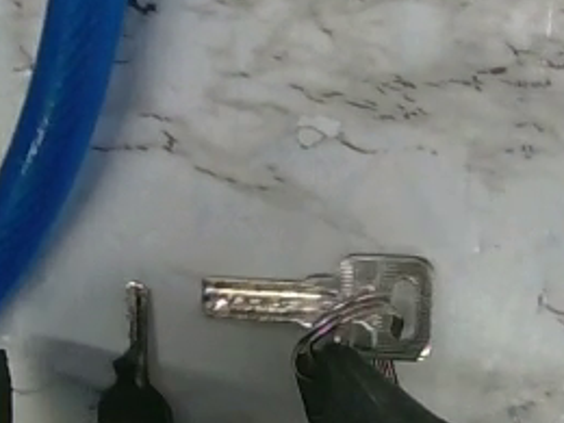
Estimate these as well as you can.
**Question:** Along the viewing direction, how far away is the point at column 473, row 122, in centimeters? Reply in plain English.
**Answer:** Along the camera's viewing axis, the point at column 473, row 122 is 15 centimeters out.

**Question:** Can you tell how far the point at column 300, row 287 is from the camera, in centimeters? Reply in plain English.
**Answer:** The depth of the point at column 300, row 287 is 15 centimeters.

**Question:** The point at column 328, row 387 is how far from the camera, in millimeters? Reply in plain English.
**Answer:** Looking through the camera, the point at column 328, row 387 is about 141 millimeters away.

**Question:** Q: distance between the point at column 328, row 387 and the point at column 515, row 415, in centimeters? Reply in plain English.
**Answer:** The Euclidean distance from the point at column 328, row 387 to the point at column 515, row 415 measures 4 centimeters.

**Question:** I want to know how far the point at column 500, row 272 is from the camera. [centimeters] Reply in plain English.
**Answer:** The estimated depth of the point at column 500, row 272 from the camera is 15 centimeters.

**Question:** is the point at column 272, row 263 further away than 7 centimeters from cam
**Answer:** yes

